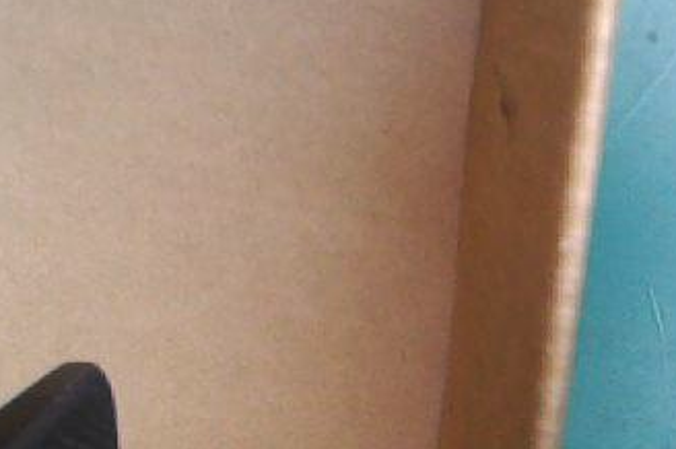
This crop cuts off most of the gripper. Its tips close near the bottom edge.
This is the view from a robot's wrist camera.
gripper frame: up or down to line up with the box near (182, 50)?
up

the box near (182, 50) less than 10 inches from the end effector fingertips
yes

